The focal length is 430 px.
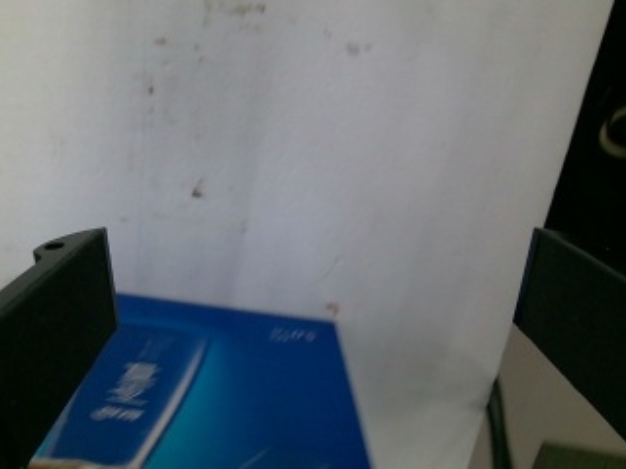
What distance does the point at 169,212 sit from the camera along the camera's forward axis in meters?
0.302

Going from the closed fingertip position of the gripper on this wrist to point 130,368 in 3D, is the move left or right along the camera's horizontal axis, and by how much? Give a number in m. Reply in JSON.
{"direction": "left", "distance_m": 0.103}

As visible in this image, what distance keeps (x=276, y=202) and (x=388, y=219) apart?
0.274 ft

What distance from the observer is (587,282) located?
8.4cm

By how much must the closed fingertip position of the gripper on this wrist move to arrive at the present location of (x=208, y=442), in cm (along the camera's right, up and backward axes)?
(-4.9, -9.4, -7.9)

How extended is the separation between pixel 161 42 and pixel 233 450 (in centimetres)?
24.7

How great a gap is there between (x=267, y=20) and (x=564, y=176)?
260 millimetres

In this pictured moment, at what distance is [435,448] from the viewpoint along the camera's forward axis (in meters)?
0.383

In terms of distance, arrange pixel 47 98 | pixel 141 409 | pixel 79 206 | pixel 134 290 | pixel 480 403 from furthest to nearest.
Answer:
1. pixel 480 403
2. pixel 134 290
3. pixel 79 206
4. pixel 47 98
5. pixel 141 409

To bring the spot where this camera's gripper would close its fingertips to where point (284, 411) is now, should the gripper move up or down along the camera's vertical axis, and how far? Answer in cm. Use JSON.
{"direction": "down", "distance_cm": 9.2}

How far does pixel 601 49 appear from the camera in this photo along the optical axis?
0.347 m

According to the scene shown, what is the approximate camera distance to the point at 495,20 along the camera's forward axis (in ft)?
0.945

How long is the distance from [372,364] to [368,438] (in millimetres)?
74

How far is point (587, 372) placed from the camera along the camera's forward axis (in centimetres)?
8.4

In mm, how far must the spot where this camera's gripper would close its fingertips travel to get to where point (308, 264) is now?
213

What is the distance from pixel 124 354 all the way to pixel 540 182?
30.8cm

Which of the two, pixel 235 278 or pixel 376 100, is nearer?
pixel 376 100

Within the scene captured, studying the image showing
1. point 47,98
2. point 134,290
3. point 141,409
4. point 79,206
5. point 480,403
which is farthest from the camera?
point 480,403

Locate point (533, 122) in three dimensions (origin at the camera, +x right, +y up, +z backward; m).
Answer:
(0.153, 0.079, -0.310)

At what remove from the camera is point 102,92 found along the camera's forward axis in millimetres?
276

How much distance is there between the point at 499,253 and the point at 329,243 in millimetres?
131

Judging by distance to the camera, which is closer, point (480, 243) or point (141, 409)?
point (141, 409)

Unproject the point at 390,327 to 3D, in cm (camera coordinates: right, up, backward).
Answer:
(6.1, -7.4, -34.5)

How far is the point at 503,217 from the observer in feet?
1.077

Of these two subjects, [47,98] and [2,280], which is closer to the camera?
[47,98]

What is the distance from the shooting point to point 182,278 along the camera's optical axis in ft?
1.041

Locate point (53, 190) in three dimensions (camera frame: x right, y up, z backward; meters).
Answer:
(-0.187, 0.032, -0.290)
